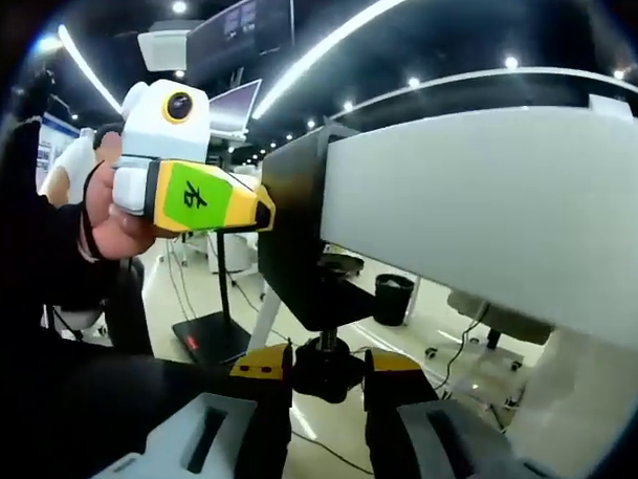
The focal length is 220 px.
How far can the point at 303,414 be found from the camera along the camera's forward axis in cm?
61.9

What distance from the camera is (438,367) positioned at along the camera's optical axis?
84.7 centimetres

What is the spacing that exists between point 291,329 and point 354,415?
0.664 meters

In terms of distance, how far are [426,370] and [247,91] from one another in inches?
56.09

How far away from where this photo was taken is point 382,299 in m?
1.319

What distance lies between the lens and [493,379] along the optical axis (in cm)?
65.3

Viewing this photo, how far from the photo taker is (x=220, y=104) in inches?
27.32

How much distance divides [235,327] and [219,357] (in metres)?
0.249

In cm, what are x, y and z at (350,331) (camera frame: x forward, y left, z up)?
(121.6, -18.0, -54.4)

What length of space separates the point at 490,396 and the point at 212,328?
1382 mm

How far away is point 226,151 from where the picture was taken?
0.781 m

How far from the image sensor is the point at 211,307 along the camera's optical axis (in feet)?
4.384

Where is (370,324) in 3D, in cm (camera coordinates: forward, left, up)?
(130.8, -32.2, -54.1)

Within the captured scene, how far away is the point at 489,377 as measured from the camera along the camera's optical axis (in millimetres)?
677

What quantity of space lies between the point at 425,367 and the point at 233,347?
0.918 m

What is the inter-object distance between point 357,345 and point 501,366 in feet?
2.777

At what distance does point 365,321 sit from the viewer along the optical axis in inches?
53.04

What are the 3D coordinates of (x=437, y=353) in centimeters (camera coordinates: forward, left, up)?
(95.8, -63.2, -62.3)
